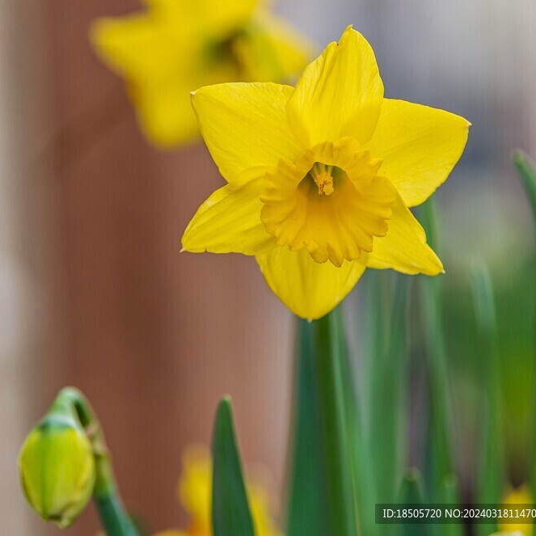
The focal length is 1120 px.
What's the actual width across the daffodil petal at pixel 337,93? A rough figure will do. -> roughly 0.02 m
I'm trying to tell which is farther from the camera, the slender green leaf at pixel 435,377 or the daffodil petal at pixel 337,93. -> the slender green leaf
